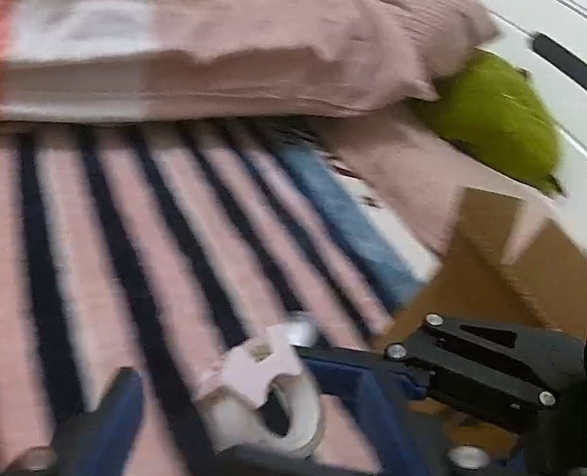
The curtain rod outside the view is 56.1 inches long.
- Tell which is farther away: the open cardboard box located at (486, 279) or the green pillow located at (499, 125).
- The green pillow
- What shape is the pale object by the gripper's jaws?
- Rounded, like a ring with an opening
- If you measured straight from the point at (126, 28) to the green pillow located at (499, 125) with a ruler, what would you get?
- 0.652 m
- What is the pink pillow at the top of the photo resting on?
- The pink pillow is resting on the bed.
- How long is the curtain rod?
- 56.1 inches
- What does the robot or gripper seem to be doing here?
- It seems to be moving a small whitish object that is at its jaws, perhaps to or from the box.
